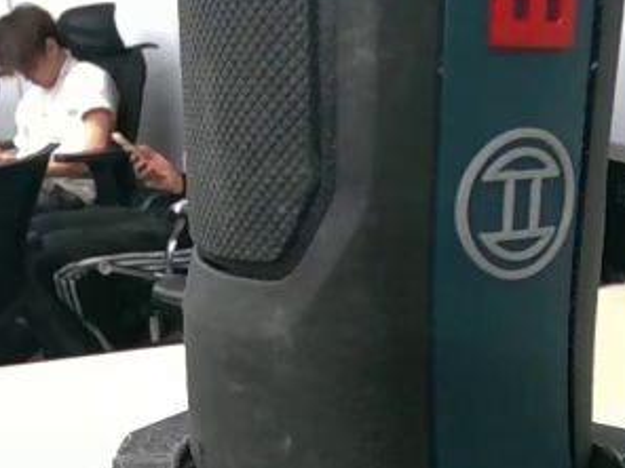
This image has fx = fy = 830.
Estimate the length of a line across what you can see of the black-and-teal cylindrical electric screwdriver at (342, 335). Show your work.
Actual size: about 3.5 cm
Endpoints: (186, 335), (592, 335)
Size in the image = 592 - 186 = 406 px
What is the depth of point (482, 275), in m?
0.062
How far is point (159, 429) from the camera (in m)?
0.082
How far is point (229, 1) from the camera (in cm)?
6.2
